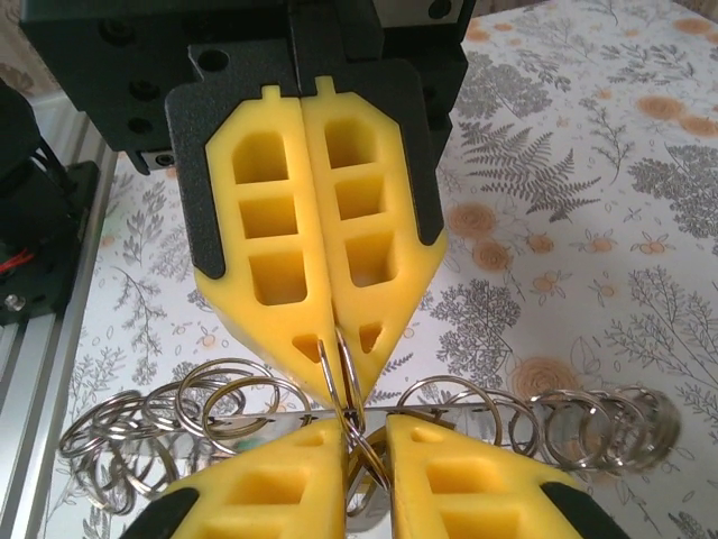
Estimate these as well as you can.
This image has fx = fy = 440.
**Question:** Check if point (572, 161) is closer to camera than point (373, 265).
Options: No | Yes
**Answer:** No

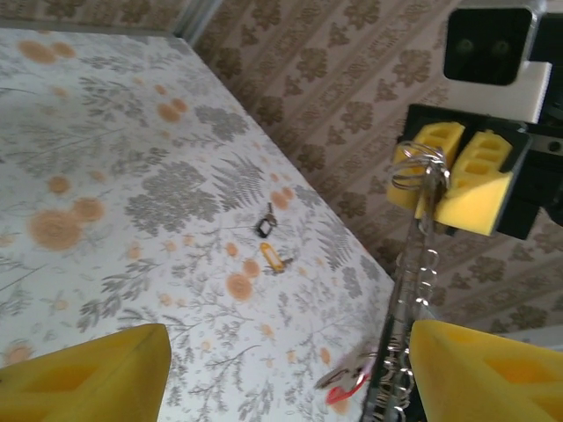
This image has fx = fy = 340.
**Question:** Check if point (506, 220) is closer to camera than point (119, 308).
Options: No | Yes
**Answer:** Yes

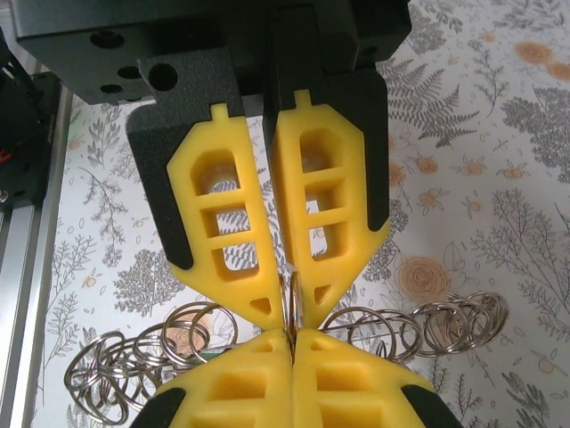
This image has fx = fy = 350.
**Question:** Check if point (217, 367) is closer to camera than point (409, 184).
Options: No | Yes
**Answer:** Yes

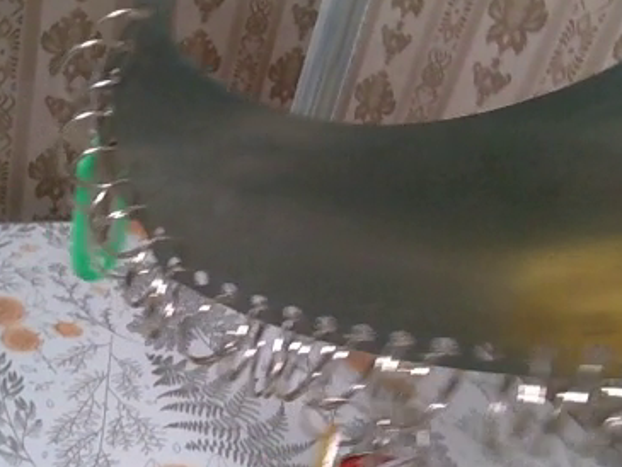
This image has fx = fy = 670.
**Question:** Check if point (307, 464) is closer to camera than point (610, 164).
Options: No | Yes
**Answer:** No

